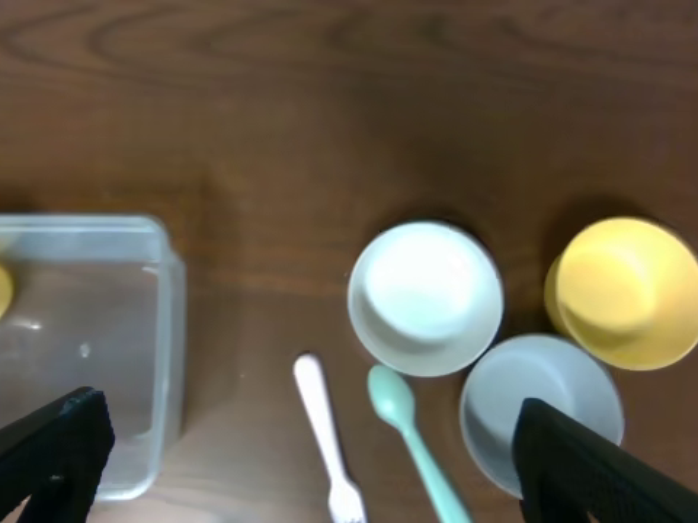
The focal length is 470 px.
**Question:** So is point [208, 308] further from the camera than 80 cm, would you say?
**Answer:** No.

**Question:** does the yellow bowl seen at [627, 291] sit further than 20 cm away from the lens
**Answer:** Yes.

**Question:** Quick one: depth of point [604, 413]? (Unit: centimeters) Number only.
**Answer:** 39

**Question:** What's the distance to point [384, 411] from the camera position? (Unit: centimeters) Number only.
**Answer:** 39

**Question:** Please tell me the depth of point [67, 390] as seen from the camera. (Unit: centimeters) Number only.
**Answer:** 38

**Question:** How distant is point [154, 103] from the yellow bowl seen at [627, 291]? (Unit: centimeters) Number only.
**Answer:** 46

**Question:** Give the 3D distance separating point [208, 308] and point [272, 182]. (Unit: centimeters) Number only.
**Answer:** 13

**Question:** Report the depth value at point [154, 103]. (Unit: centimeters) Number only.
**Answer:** 43

